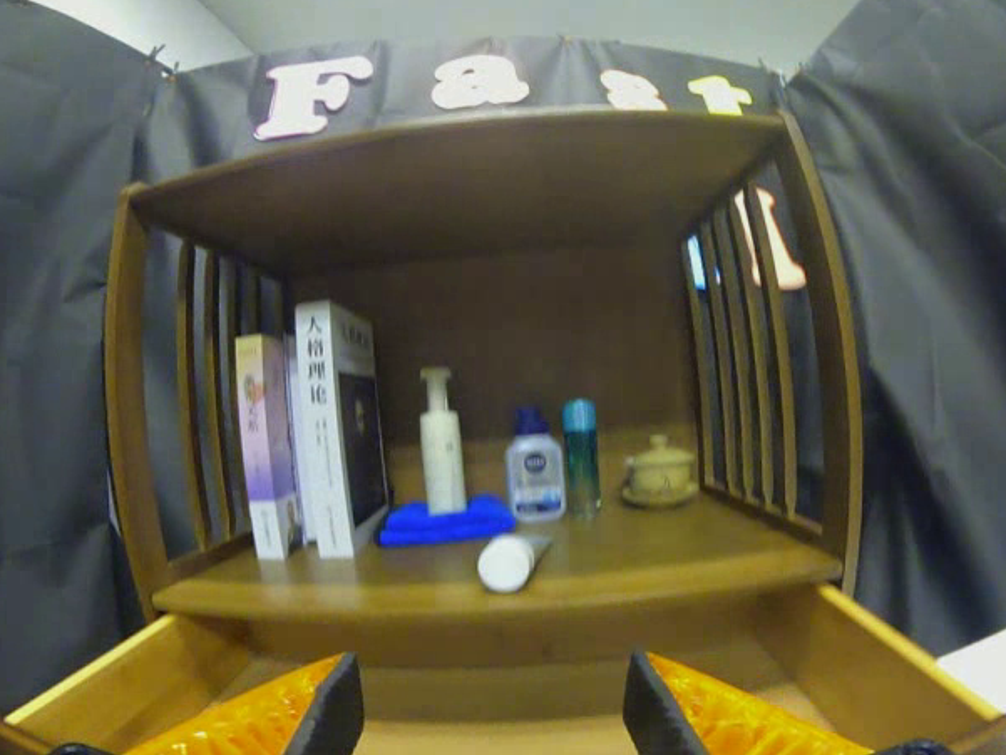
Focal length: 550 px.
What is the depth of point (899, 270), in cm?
92.6
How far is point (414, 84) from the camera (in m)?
1.071
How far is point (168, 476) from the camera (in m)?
0.837
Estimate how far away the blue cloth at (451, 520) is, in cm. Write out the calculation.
Real size ≈ 12.9 cm
Opposite edges: (382, 527), (511, 514)
Apparent size = √((511 - 382)² + (527 - 514)²) = 130 px
Distance from the camera = focal length × real size / apparent size = 550 × 12.9 / 130 = 54.6 cm
